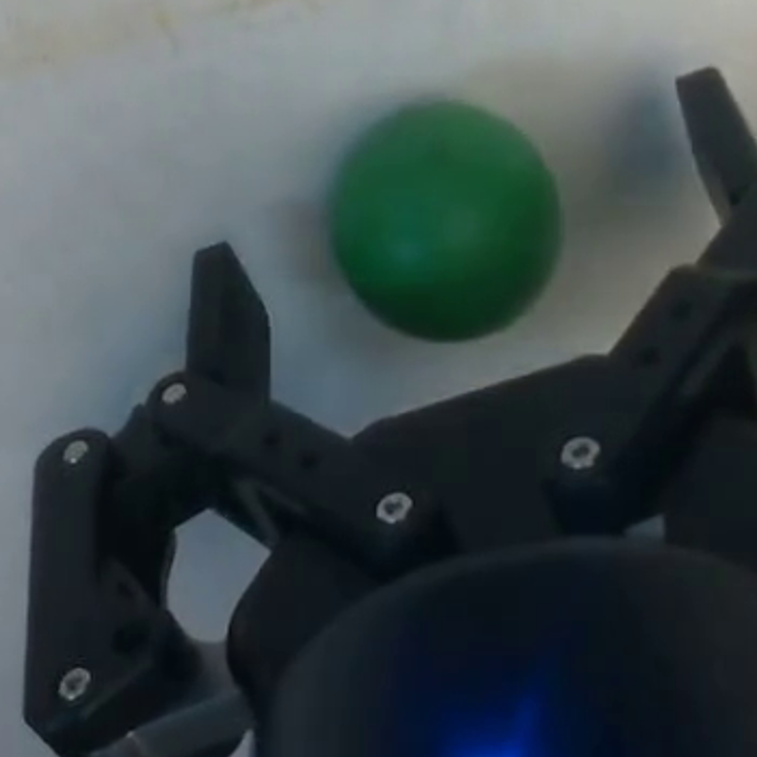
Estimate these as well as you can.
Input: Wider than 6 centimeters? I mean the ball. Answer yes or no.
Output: No
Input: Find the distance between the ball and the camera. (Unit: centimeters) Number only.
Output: 21.7
